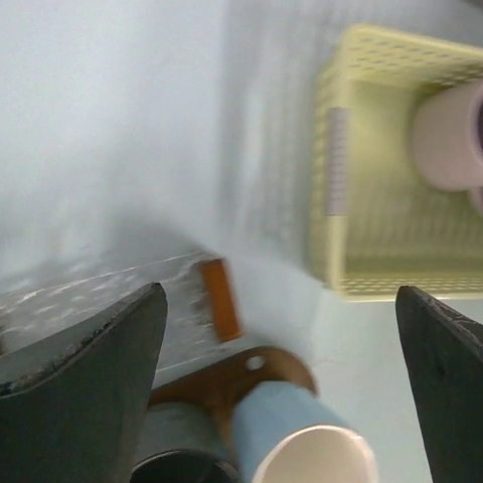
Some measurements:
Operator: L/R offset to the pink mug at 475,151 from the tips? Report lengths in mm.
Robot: Around 162 mm right.
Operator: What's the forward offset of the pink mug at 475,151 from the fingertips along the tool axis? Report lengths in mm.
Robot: 209 mm forward.
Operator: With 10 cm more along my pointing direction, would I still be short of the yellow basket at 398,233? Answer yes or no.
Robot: yes
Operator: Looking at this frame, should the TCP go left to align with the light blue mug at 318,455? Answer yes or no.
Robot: no
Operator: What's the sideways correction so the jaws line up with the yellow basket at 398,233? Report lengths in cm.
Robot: I'd say 11.7 cm right.
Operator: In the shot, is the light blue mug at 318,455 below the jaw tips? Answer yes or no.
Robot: Yes.
